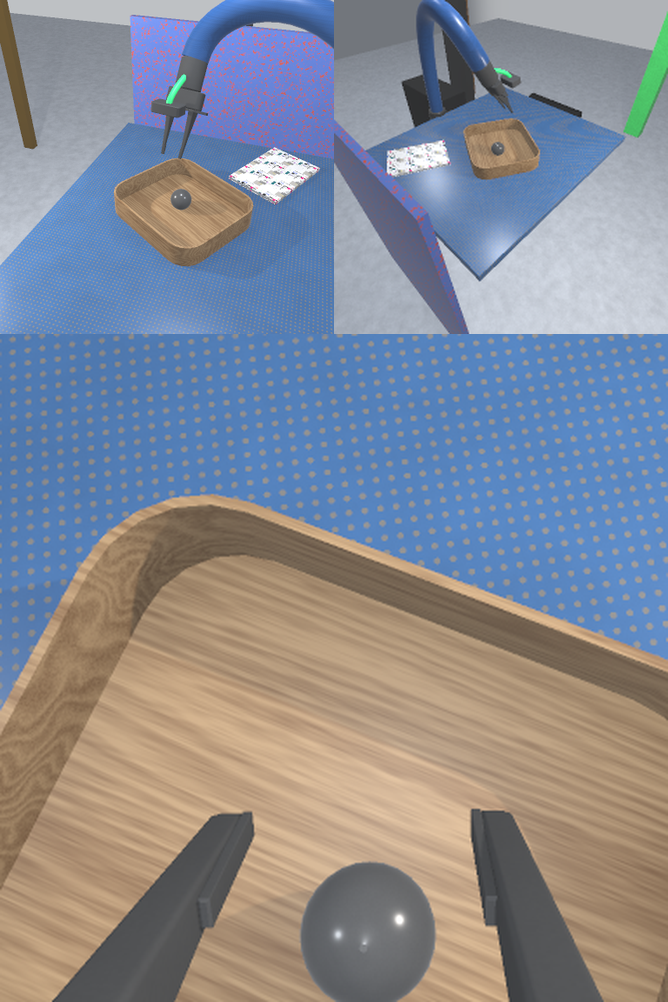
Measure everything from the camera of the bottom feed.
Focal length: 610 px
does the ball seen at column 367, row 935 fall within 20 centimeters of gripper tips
Yes.
